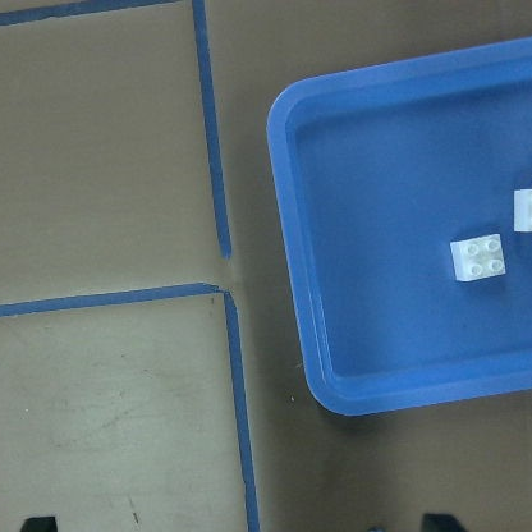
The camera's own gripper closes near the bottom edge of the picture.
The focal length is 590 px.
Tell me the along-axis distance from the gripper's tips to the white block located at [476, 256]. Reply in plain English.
For the fingertips to be even with the white block located at [476, 256], the arm must advance 13in.
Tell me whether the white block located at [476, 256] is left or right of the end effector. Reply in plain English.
With respect to the fingers, the white block located at [476, 256] is located on the right.
